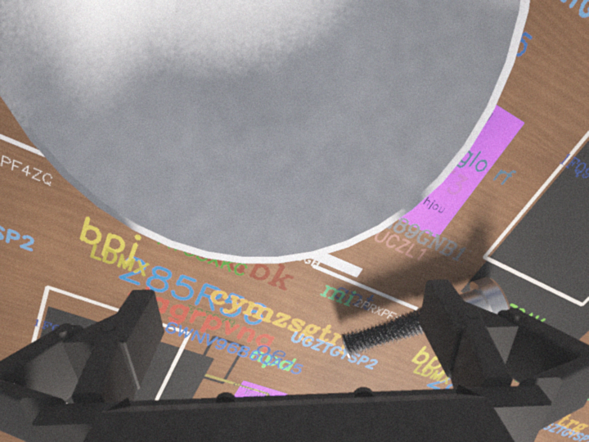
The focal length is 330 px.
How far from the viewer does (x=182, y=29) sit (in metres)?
0.141

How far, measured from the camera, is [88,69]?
12.9cm

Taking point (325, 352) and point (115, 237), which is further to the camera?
point (325, 352)

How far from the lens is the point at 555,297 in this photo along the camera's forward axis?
8.62 inches

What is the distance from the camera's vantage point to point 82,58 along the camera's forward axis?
0.414ft

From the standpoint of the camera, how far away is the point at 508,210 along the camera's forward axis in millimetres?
190

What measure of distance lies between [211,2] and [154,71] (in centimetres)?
3.8

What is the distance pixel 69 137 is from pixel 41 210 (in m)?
0.078

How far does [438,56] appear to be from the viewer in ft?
0.428

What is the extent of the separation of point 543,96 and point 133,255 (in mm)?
232

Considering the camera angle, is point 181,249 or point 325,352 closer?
point 181,249

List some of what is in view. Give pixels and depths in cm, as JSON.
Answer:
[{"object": "bowl", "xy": [256, 110], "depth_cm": 15.6}, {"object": "bolt", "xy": [409, 322], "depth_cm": 20.2}]

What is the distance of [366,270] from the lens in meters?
0.202

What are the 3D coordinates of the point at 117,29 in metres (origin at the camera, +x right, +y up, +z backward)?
(-0.071, 0.077, -0.132)

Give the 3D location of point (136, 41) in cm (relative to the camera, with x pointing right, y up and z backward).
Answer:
(-6.6, 7.5, -13.8)

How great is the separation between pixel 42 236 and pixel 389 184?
18.5 cm

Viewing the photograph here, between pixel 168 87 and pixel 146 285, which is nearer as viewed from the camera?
pixel 168 87

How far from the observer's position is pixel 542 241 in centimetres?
20.0
